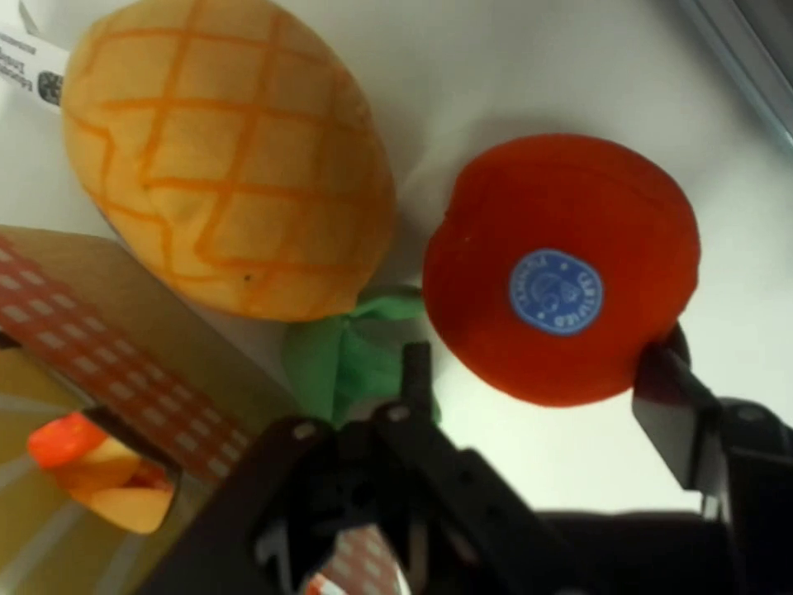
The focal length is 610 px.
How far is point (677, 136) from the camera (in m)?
0.203
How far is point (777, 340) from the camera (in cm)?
22.0
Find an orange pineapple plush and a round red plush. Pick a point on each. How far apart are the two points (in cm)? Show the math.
Orange pineapple plush: pixel (225, 157), depth ≈ 14.7 cm
Round red plush: pixel (564, 273), depth ≈ 15.7 cm
Difference in the image plane ≈ 8.9 cm
Depth difference = 15.7 - 14.7 = 1.0 cm
Total distance = √(difference in the image plane² + depth difference²) = √(8.9² + 1.0²) = 9.0 cm
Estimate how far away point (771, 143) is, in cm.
20.0
